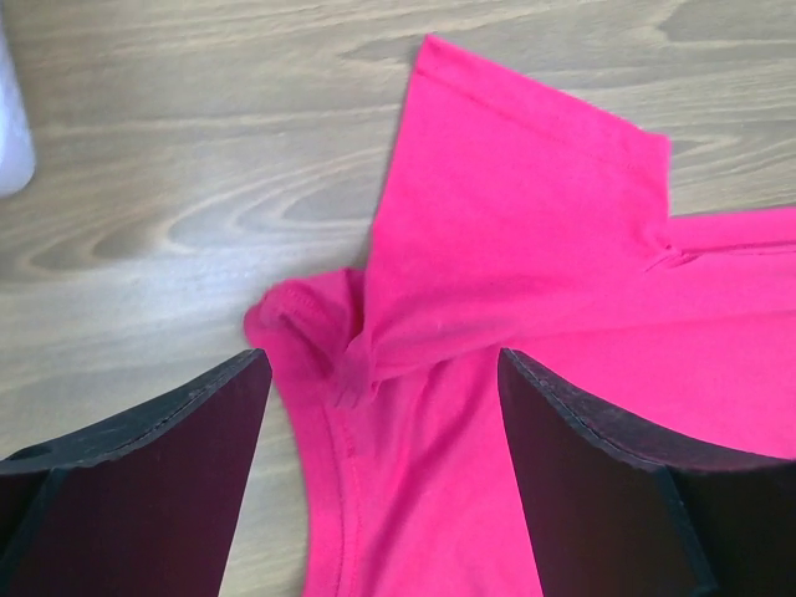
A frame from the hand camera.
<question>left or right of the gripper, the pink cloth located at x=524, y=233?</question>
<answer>Right</answer>
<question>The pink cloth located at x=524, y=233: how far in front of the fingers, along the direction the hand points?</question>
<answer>121 mm</answer>
